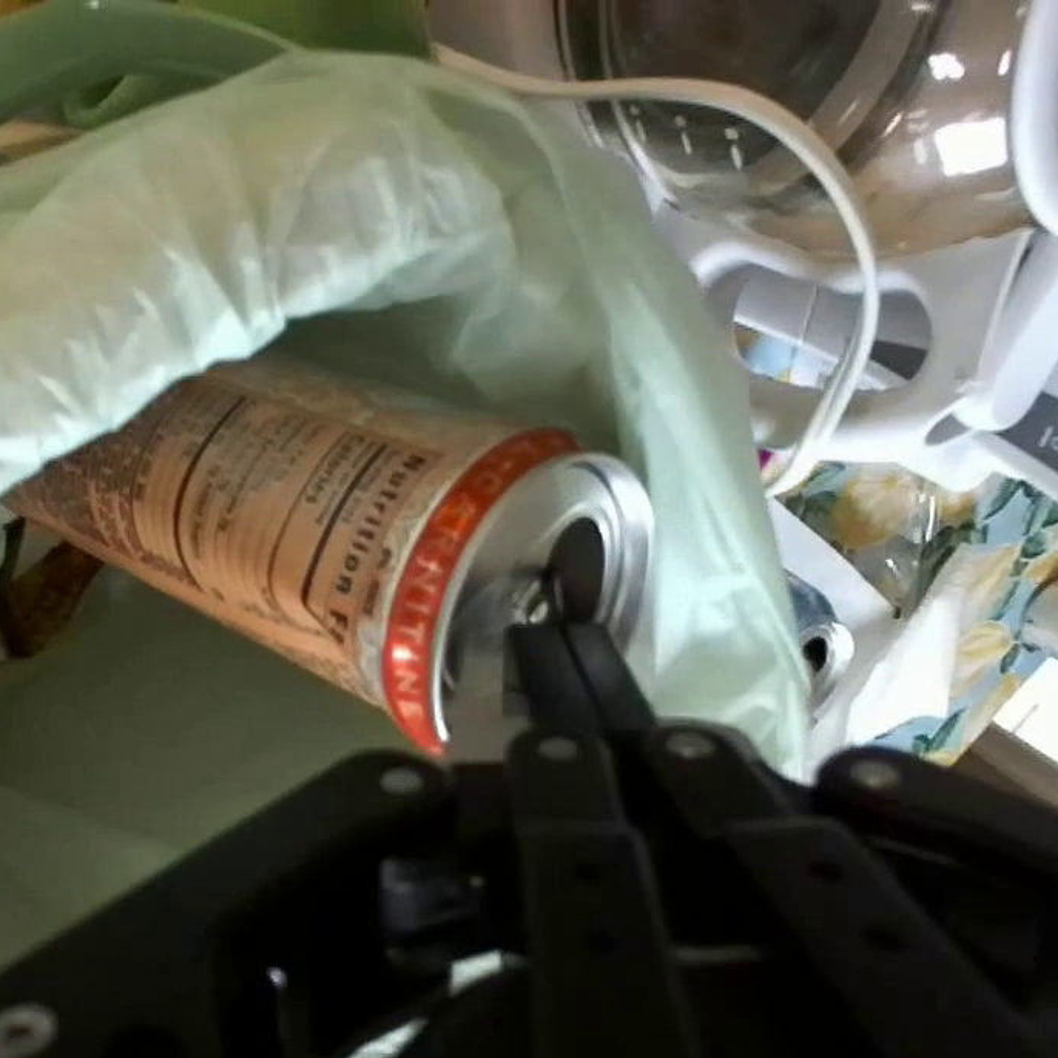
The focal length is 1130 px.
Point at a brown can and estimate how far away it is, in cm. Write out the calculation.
Position in the image: (261, 515)
Endpoints: (274, 650), (420, 399)
Apparent span = √((420 - 274)² + (650 - 399)²) = 290 px
Actual span ≈ 4.6 cm
Depth = focal length · actual span / apparent span = 1130 · 4.6 / 290 = 17.9 cm
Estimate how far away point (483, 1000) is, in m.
0.09
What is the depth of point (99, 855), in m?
0.29
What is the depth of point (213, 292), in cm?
14.1
